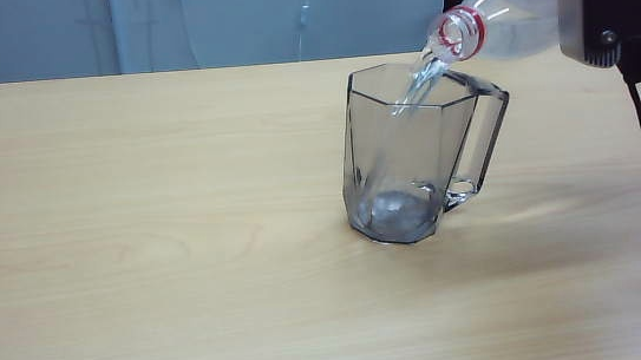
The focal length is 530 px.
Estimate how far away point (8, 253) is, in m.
0.36
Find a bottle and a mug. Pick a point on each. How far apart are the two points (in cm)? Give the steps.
Bottle: at (505, 19), depth ≈ 31.0 cm
Mug: at (417, 157), depth ≈ 32.4 cm
Difference across the image ≈ 9.1 cm
Depth difference = 32.4 − 31.0 = 1.4 cm
Straight-line distance = √(difference across the image² + depth difference²) = √(9.1² + 1.4²) = 9.2 cm
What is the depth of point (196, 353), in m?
0.29
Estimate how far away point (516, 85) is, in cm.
63.0
